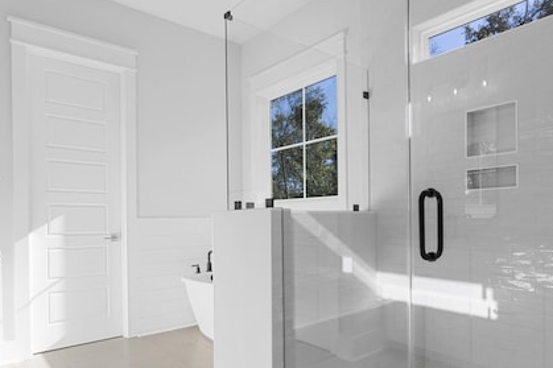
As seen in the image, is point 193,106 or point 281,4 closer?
point 281,4

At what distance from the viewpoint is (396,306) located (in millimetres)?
2108

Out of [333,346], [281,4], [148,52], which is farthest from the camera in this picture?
[148,52]

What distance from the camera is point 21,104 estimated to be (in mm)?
3346

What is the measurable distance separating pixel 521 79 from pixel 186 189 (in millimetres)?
3051

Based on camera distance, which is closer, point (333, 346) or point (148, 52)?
point (333, 346)

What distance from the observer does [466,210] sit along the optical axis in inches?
86.1

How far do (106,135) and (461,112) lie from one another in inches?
116

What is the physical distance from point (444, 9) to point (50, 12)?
305cm

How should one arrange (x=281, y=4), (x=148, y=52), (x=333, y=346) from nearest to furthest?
(x=333, y=346) → (x=281, y=4) → (x=148, y=52)

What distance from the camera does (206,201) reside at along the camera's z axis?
4.21 m

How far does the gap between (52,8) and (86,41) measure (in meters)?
0.32

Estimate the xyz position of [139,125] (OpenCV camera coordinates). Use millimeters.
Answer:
(-1245, -515, 3851)

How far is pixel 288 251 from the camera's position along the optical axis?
6.41ft

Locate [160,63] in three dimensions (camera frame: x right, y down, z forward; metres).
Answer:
(-1.09, -1.13, 4.06)

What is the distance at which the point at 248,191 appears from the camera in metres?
2.41

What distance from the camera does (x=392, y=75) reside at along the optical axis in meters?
2.60

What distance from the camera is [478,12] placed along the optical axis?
7.43 feet

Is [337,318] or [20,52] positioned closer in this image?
[337,318]

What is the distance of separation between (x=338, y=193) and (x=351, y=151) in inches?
14.3

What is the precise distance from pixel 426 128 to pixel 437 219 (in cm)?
57

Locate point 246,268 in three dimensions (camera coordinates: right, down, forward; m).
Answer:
(-0.15, 0.44, 2.06)

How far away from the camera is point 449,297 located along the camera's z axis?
2184 millimetres
